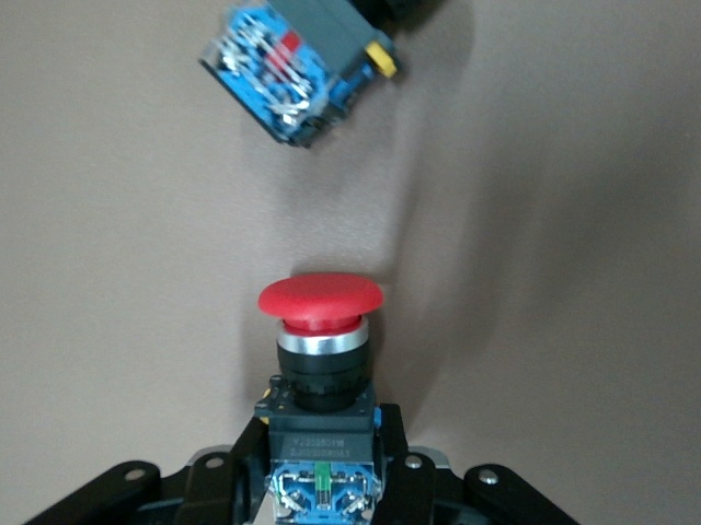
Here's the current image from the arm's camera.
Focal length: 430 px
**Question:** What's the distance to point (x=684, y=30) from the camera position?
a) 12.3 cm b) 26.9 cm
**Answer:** a

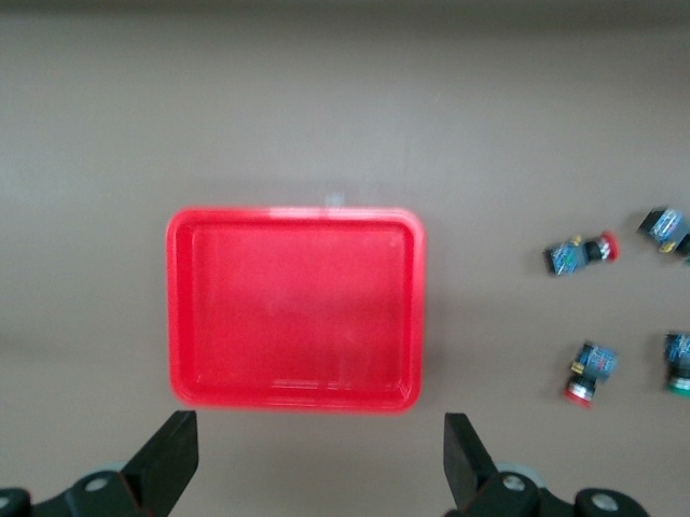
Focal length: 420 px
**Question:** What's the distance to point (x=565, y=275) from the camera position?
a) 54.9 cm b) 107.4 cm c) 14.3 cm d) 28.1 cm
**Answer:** a

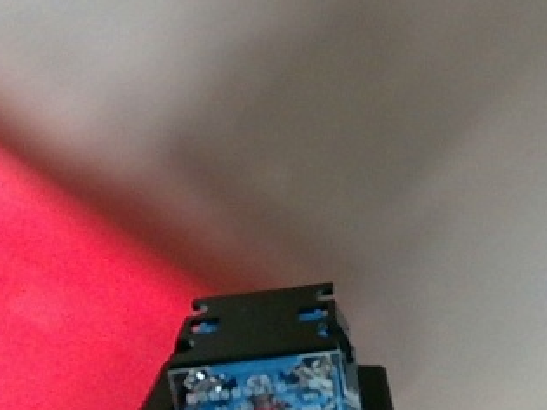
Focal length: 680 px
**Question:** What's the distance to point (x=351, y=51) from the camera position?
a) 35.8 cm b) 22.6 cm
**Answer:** b

